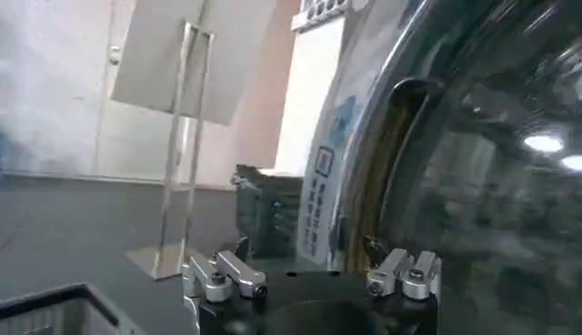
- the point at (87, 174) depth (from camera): 273 centimetres
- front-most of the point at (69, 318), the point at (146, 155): The point at (69, 318)
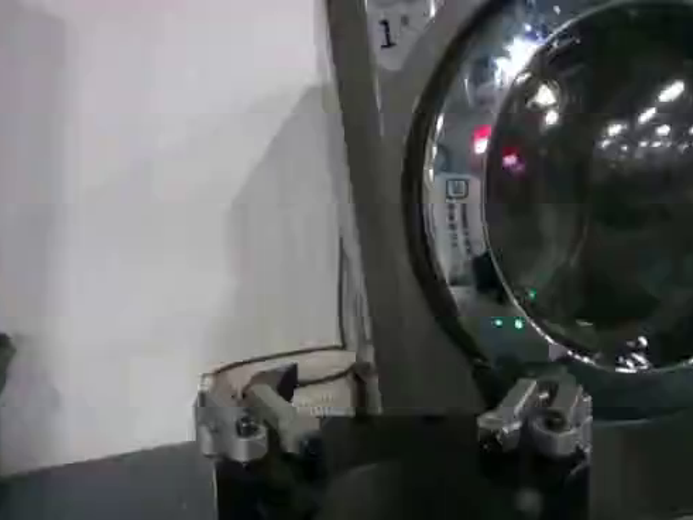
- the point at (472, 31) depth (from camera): 51 centimetres
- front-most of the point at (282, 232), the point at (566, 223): The point at (566, 223)
